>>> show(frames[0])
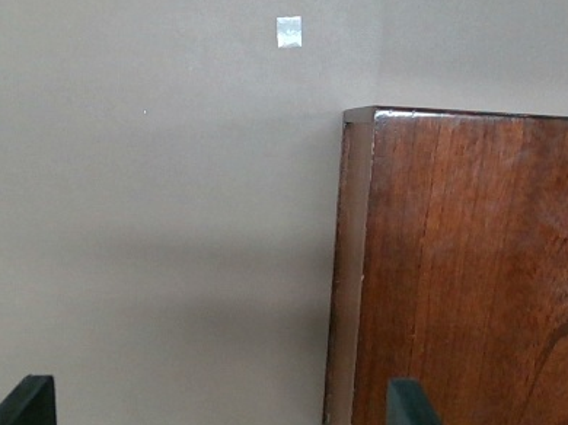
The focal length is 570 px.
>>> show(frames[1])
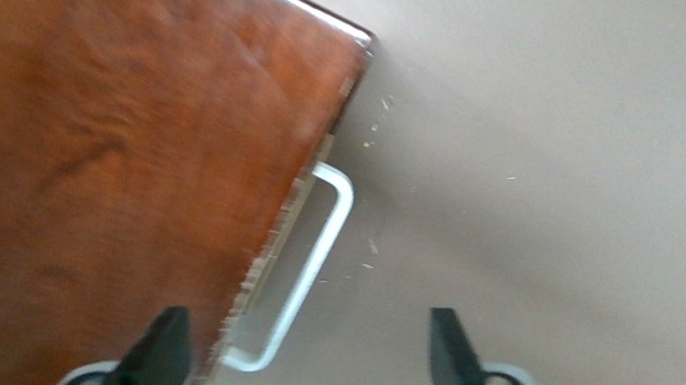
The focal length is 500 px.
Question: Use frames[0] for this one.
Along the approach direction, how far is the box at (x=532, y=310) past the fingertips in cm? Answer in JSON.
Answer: {"value_cm": 20.5}

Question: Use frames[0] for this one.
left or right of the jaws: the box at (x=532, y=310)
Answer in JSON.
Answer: {"value": "right"}

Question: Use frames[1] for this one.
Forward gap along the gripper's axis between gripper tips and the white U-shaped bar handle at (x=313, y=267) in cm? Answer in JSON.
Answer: {"value_cm": 33.5}

